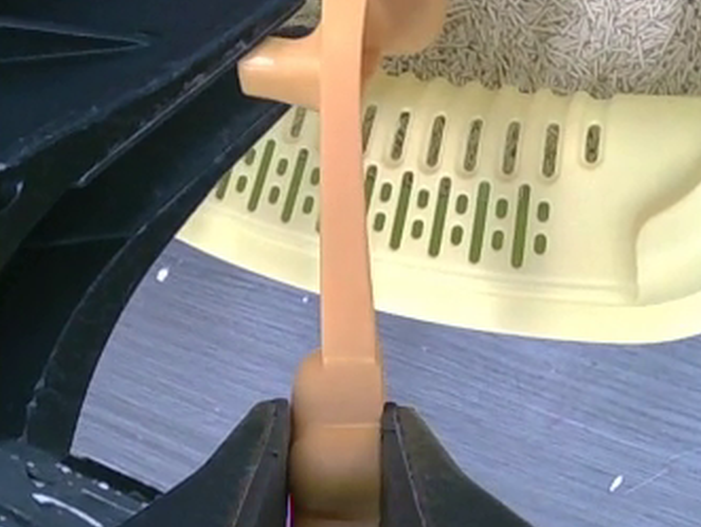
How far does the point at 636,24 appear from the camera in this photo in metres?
0.31

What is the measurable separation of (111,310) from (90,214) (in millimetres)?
24

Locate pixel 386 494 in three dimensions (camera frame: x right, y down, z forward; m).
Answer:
(0.005, 0.030, 0.107)

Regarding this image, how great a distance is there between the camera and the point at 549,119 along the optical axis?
0.26m

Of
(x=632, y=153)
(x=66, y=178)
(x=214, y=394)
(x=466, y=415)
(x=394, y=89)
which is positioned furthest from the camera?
(x=214, y=394)

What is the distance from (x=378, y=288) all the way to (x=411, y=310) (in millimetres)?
13

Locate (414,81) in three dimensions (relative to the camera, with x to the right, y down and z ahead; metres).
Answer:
(0.021, -0.059, 0.277)

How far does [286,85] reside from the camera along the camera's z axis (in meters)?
0.19

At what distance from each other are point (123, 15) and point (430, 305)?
13.7 centimetres

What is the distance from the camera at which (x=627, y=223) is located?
0.784 feet

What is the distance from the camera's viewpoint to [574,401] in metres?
0.35

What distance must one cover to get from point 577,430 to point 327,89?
0.23 meters

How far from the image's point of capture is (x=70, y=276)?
0.19 m

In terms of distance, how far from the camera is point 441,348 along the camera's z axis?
1.203ft

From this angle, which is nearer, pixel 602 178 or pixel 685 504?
pixel 602 178

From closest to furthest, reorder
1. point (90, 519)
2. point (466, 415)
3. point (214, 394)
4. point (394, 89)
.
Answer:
point (394, 89), point (466, 415), point (214, 394), point (90, 519)

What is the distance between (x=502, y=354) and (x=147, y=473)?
8.17 inches

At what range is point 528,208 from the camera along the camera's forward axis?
0.25m

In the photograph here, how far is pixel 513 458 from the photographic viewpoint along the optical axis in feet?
1.18

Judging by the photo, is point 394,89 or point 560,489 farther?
point 560,489

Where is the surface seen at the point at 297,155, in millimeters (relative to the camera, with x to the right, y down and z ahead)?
(-18, -36, 282)

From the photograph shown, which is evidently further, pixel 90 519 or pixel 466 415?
pixel 90 519

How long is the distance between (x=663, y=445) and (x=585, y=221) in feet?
0.45
